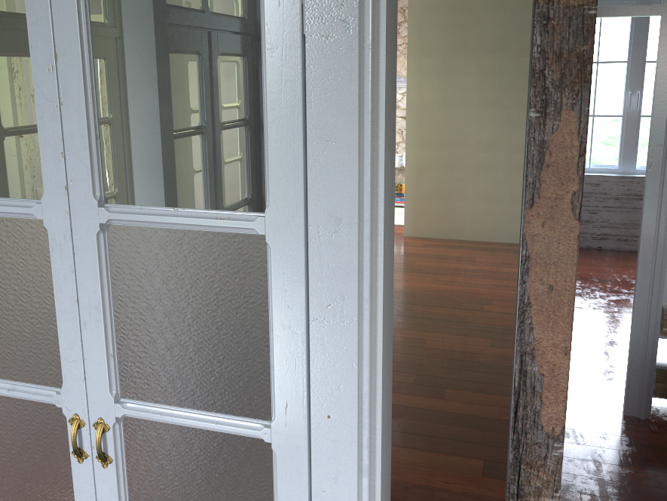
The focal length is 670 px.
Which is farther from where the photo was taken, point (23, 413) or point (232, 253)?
point (23, 413)

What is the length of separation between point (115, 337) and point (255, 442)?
371 mm

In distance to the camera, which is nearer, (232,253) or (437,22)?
(232,253)

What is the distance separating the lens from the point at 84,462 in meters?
1.52

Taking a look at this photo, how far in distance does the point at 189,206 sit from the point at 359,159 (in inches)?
14.3

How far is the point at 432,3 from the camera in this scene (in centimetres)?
707

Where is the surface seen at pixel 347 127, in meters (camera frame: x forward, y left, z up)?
(1.14, -0.02, 0.21)

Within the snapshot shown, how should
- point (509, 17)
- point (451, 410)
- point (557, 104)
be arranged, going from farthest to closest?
point (509, 17) > point (451, 410) > point (557, 104)

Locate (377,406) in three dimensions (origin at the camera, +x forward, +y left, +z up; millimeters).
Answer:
(1293, -85, -297)

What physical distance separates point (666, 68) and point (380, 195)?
2738mm

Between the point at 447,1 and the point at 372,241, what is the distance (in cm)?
649

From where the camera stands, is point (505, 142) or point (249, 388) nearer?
point (249, 388)

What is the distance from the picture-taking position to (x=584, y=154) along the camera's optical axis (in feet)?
2.61

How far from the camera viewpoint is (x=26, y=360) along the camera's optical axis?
1517 millimetres

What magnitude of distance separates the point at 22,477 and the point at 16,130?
2.73ft

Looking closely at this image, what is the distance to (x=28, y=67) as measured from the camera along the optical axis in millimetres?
1323

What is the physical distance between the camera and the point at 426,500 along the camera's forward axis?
3.05 metres

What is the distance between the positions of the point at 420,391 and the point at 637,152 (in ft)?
14.4

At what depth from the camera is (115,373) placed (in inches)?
57.0

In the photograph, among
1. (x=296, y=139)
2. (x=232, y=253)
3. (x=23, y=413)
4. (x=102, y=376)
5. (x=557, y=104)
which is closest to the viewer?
(x=557, y=104)

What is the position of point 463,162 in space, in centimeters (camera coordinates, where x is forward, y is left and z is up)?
(741, -144, 98)

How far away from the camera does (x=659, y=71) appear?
10.8ft

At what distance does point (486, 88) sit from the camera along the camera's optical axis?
7.14 meters
